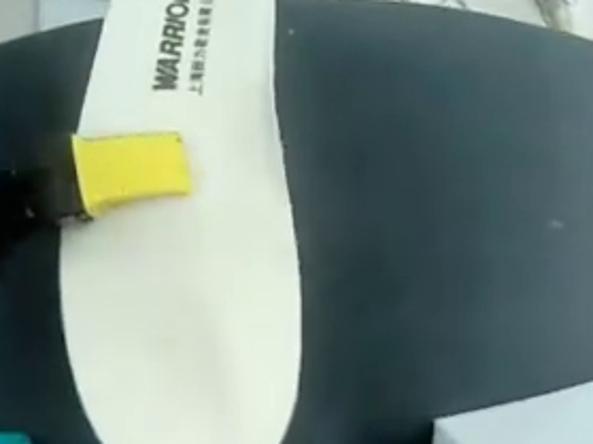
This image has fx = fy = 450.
Which is closer to the camera if you compare the point at x=530, y=75 and the point at x=105, y=243? Answer: the point at x=105, y=243
Let me know the depth of the point at x=211, y=1. I need it in cm. Answer: around 16.9 centimetres
is the point at x=562, y=209 more distant from the lens than the point at x=273, y=160 Answer: yes
Give me the range from the camera to the point at x=506, y=81. I need it in cm. Answer: around 39.1 centimetres
How far would I have to move to get from the point at x=462, y=432 to the point at x=506, y=81 in a straight line? I need it in cm. Answer: around 32.4 centimetres
Say the depth of the point at x=462, y=432. I need it in cm. Answer: around 35.5 centimetres
